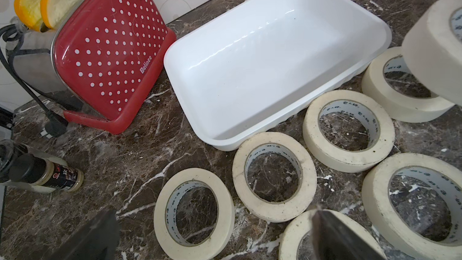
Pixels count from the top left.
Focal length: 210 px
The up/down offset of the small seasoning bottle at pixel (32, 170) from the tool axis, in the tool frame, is 5 inches down.
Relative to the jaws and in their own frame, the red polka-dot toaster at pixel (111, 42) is 7 inches left, 1 inch up and 12 inches forward.
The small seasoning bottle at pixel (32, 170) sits 12 inches from the camera.
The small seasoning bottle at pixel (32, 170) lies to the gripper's left.
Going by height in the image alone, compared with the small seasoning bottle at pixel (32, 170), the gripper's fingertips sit lower.
